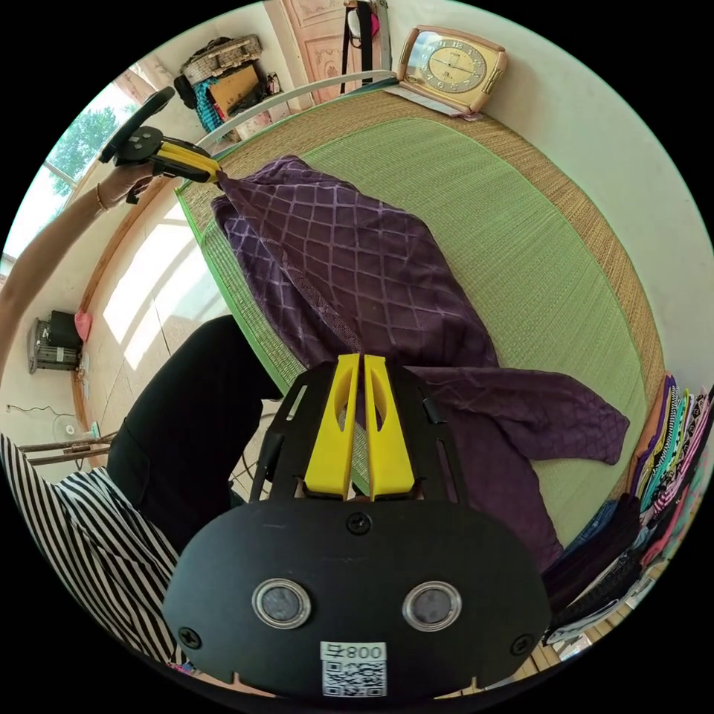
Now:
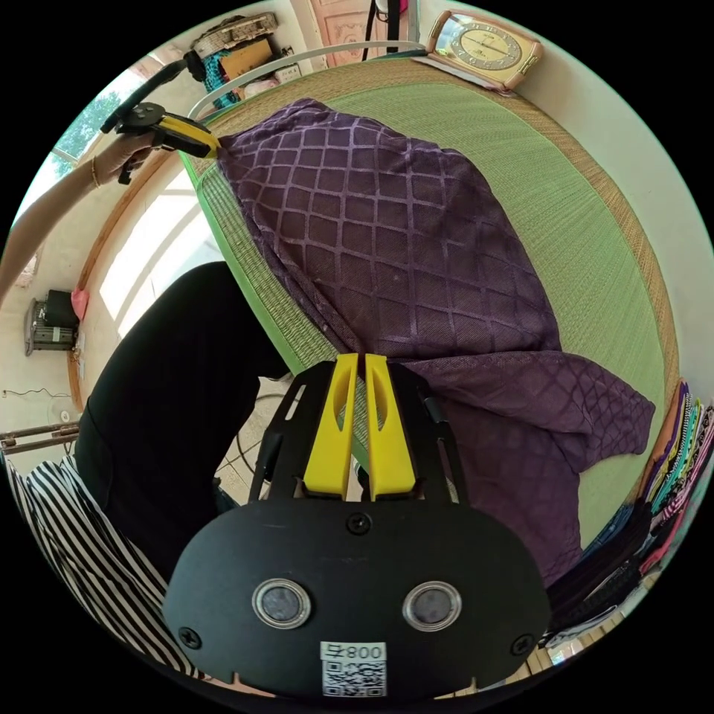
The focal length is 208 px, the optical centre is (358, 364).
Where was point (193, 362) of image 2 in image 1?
[214, 392]
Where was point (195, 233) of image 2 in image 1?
[195, 265]
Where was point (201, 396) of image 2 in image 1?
[220, 416]
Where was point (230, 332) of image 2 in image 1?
[240, 369]
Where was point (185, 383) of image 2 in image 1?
[209, 407]
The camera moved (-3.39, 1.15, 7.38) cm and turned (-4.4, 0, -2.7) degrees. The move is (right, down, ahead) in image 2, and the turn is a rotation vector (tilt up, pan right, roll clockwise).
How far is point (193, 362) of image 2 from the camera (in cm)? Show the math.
Same point in image 1: (214, 392)
Lens distortion: too large to triangulate
Estimated depth ≈ 15.7 cm
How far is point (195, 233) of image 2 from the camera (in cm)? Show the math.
Same point in image 1: (195, 265)
Lens distortion: too large to triangulate
Estimated depth ≈ 73.1 cm
